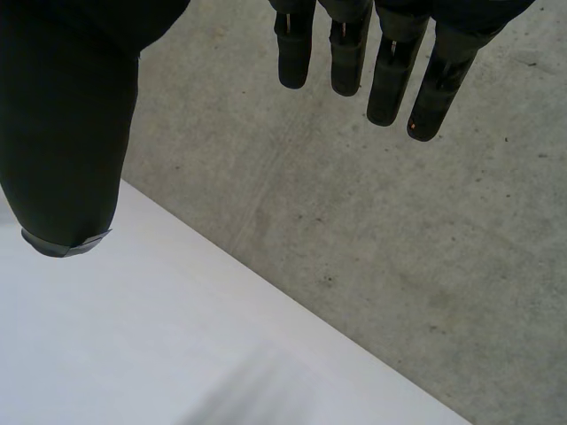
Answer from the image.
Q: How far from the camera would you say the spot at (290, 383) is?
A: Depth: 45.7 cm.
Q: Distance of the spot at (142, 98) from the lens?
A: About 83.0 cm from the camera.
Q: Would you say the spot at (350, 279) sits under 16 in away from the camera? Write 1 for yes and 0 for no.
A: 0
